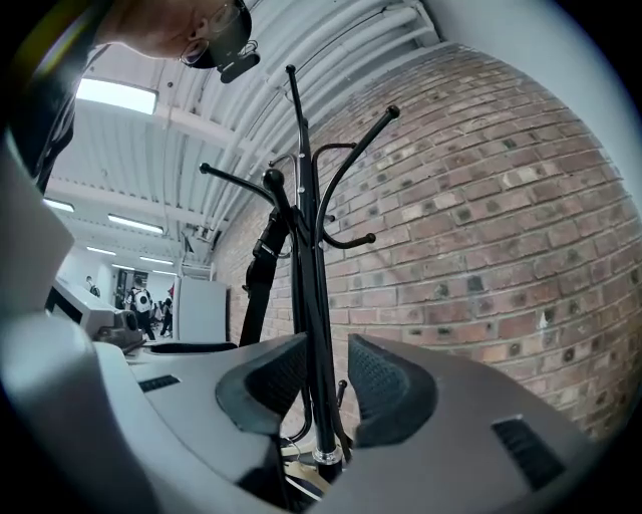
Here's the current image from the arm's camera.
Which is nearer in depth, point column 313, row 311 or point column 397, row 245?
Pretty sure it's point column 313, row 311.
Which is nearer in depth, point column 212, row 182 or point column 356, row 286?
Pretty sure it's point column 356, row 286.
Which is nearer in depth, point column 237, row 218 or point column 277, row 138?
Pretty sure it's point column 277, row 138.
Say the depth of point column 214, row 164.
Maybe 148.8 centimeters.
